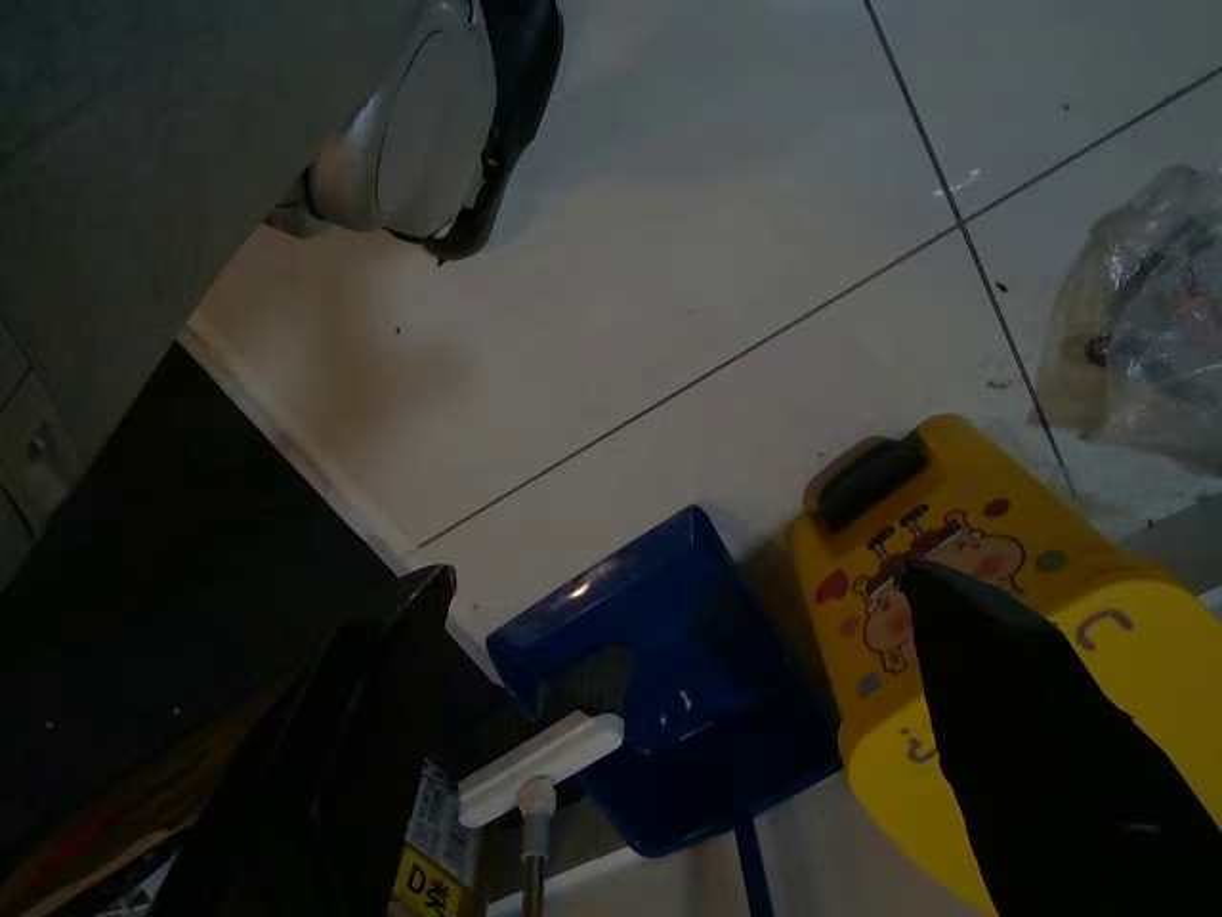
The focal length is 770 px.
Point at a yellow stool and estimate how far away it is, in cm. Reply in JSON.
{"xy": [1131, 673], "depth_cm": 43.4}
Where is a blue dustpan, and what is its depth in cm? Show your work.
Location: (659, 669)
Opposite edges: (587, 571), (742, 812)
Size in pixels = sqrt((742 - 587)^2 + (812 - 571)^2) = 287 px
Real size ≈ 26.7 cm
Distance from the camera = focal length * real size / size in pixels = 770 * 26.7 / 287 = 71.6 cm
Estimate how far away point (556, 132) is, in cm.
59.0
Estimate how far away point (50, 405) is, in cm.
10.4
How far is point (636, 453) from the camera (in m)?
0.708
